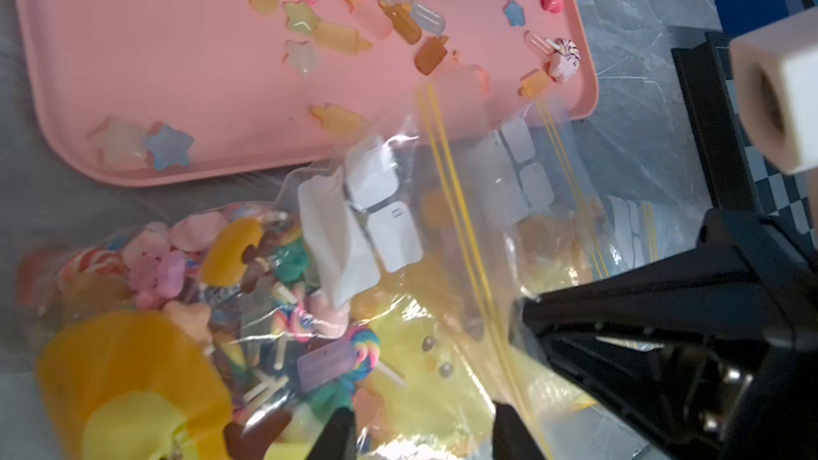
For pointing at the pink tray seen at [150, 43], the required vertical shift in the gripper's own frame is up.
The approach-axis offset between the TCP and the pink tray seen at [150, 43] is 15 cm.
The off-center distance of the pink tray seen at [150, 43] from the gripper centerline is 14 cm left.
